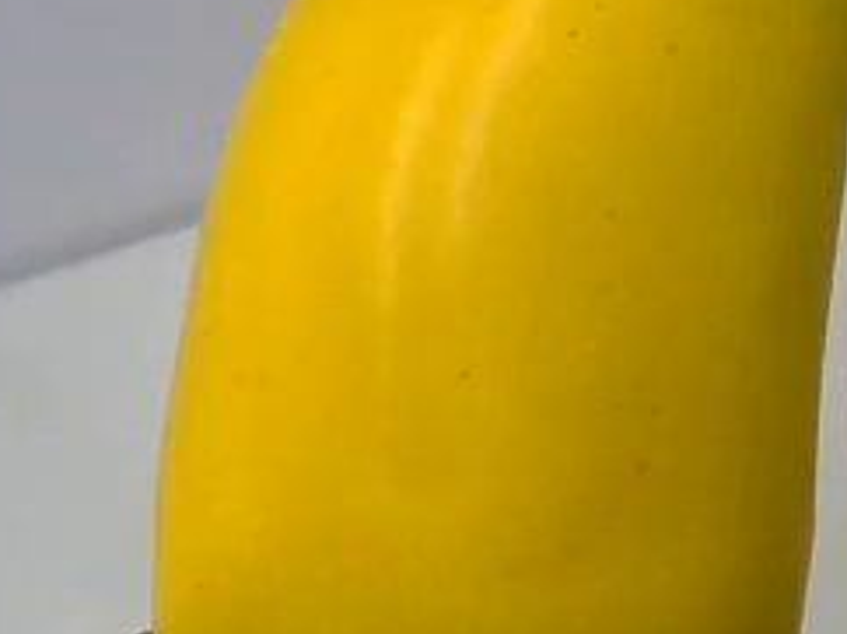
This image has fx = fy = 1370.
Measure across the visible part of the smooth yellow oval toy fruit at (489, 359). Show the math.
Physical size ≈ 5.4 cm
Opposite edges: (187, 329), (821, 394)
Size in the image = √((821 - 187)² + (394 - 329)²) = 637 px
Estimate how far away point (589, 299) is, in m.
0.103
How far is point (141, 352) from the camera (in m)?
0.831
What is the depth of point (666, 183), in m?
0.103
